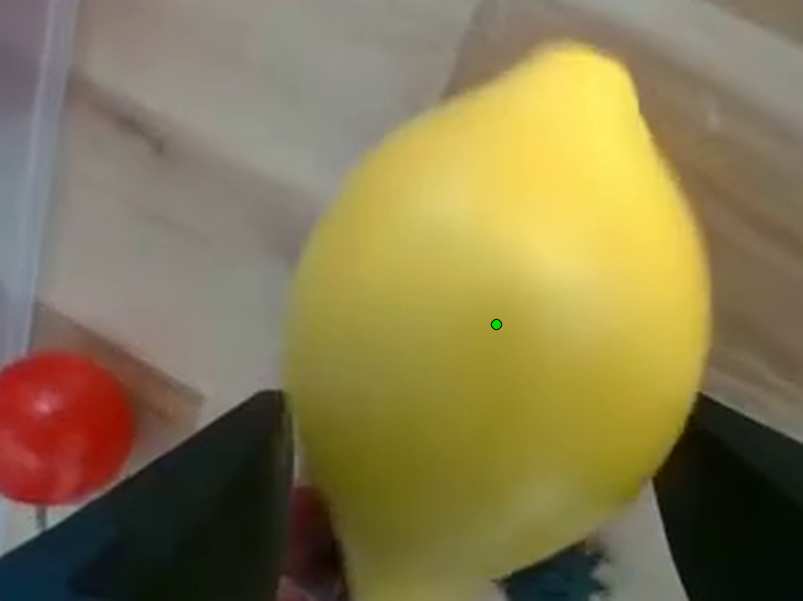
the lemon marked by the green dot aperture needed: 5.0 cm
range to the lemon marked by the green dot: 8.5 cm
